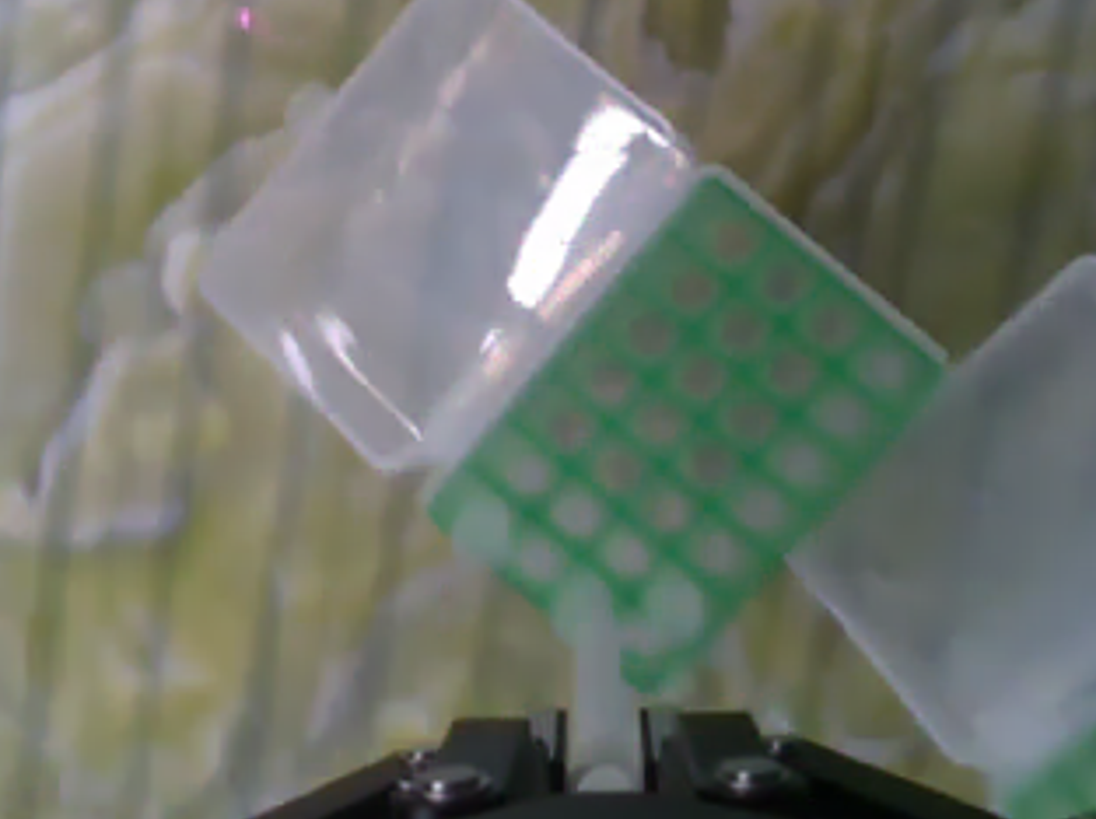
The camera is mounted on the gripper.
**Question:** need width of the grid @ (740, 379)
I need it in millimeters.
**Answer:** 83 millimeters

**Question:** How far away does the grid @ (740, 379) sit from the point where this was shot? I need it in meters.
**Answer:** 0.417 meters

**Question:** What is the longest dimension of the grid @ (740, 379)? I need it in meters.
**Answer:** 0.122 meters

